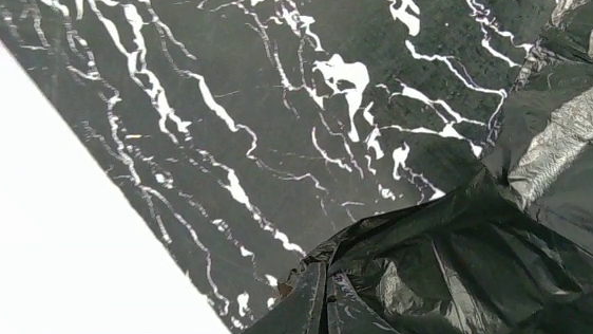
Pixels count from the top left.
Input: How far must the arm move sideways so the gripper is aligned with the trash bag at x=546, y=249?
Options: left by 0.12 m | right by 0.12 m
Output: right by 0.12 m
Input: Along the gripper's pointing direction, would the trash bag lie beyond a 0.042 m advance?
Options: No | Yes
Output: Yes
